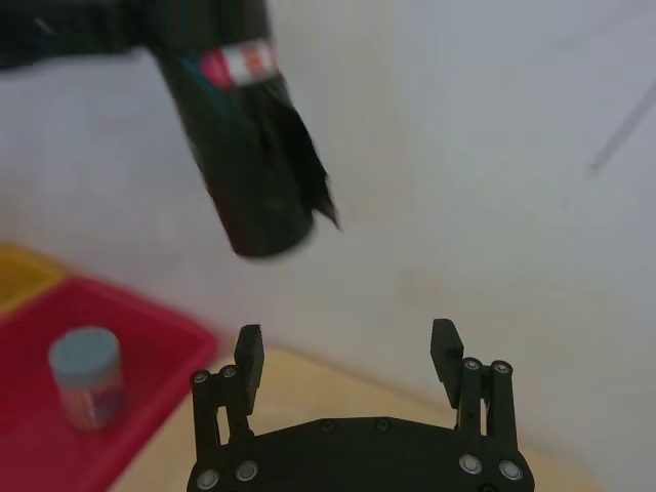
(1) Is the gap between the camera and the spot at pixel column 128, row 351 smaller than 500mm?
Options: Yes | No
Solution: Yes
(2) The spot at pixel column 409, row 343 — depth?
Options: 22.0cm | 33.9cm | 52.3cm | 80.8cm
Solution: 33.9cm
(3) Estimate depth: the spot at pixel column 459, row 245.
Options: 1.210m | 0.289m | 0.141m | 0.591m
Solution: 0.289m
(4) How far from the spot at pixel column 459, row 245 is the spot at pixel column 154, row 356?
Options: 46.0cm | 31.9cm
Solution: 31.9cm
